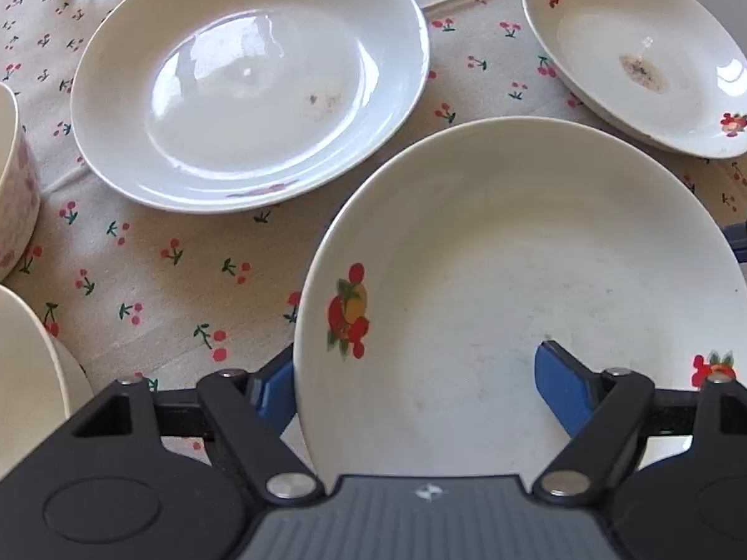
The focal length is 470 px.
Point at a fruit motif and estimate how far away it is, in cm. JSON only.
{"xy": [345, 313], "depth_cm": 14.1}
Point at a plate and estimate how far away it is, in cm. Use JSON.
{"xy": [251, 73], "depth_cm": 22.8}
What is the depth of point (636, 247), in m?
0.17
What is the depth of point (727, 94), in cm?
27.0
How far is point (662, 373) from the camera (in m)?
0.16
